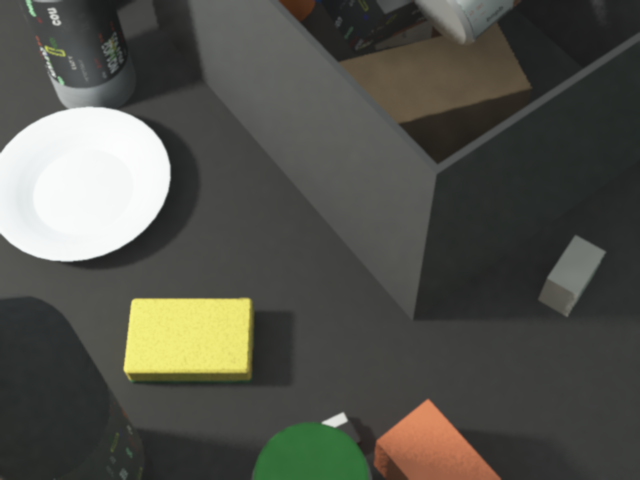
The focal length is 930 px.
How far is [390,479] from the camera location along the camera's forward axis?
2.277 ft

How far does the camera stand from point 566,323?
0.765 metres

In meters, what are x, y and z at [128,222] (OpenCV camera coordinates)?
(-0.166, -0.015, 0.807)

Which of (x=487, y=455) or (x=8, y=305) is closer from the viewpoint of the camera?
(x=8, y=305)

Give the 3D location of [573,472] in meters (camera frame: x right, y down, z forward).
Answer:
(0.192, 0.176, 0.705)

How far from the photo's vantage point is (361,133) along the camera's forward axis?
2.104 feet

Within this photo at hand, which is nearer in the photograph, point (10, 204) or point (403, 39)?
point (10, 204)

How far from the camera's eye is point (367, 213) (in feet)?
2.358

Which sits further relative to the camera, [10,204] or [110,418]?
[10,204]

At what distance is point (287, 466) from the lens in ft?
1.954

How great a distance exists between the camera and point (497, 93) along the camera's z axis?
75.4 cm

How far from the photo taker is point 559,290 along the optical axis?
0.744 meters

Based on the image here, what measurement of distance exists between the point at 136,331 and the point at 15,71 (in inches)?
12.80

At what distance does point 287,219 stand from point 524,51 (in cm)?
29.1

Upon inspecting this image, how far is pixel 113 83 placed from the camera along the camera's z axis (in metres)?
0.853

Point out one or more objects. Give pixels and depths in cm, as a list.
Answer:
- sponge [190,341]: 73.5 cm

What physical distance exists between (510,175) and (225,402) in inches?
11.14

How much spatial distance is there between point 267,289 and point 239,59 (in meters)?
0.193
